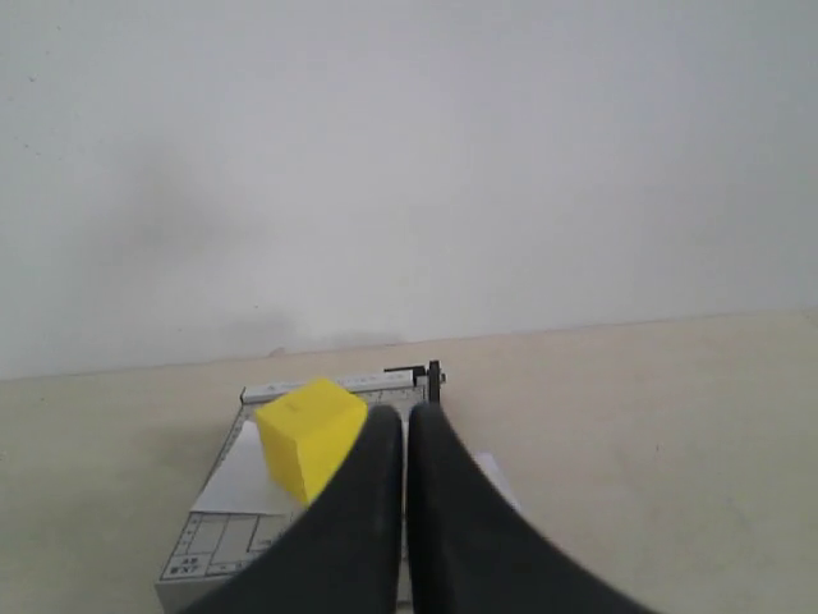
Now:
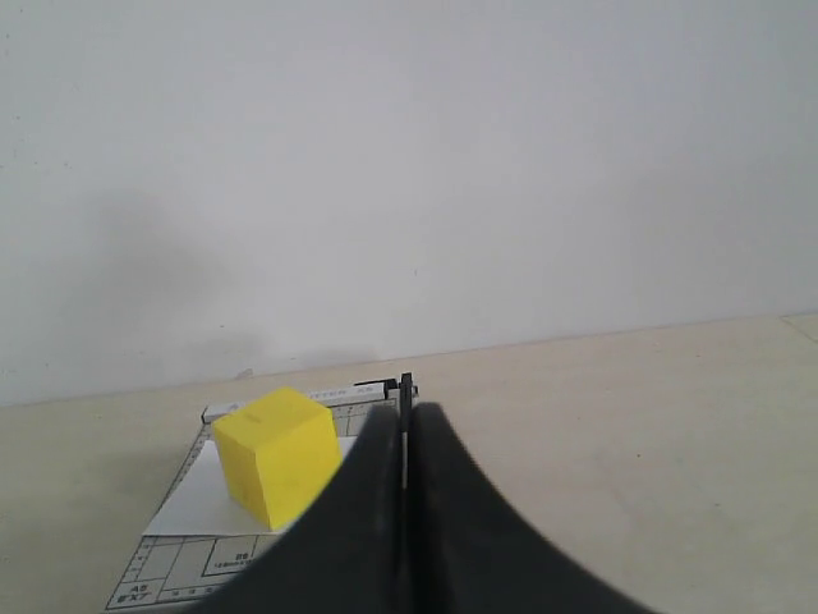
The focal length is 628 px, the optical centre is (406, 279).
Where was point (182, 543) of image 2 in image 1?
[227, 519]
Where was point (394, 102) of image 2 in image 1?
[428, 96]
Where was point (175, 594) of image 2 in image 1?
[223, 567]
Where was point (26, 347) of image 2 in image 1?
[71, 322]
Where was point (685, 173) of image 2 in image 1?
[716, 169]
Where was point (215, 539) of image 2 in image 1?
[257, 517]
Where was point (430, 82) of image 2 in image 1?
[464, 76]
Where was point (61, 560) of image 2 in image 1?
[114, 529]
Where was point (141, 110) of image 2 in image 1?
[182, 100]
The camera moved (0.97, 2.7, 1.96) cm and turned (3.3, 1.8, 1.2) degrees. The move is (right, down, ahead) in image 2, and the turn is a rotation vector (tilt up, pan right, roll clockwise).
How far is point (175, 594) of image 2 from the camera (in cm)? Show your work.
Same point in image 1: (223, 567)
Lens distortion: small
Corrected for the turn = (223, 567) rotated by (-3.3, -1.8, -1.2) degrees = (202, 619)
Parallax in x = 202 - 175 = 27 px
Pixels from centre = 202 - 406 = -204 px
Depth = (focal length * move right - pixels from centre * move ahead) / parallax = (628 * 0.97 - (-204) * 1.96) / 27 = (609.16 - (-399.84)) / 27 = 1009 / 27 = 37.4 cm
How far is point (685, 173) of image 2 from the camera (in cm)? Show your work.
Same point in image 1: (716, 169)
Lens distortion: small
Corrected for the turn = (716, 169) rotated by (-3.3, -1.8, -1.2) degrees = (687, 201)
Parallax in y = 201 - 173 = 28 px
Pixels from centre = 201 - 279 = -78 px
Depth = (focal length * move down - pixels from centre * move ahead) / parallax = (628 * 2.7 - (-78) * 1.96) / 28 = (1695.6 - (-152.88)) / 28 = 1848.48 / 28 = 66.0 cm
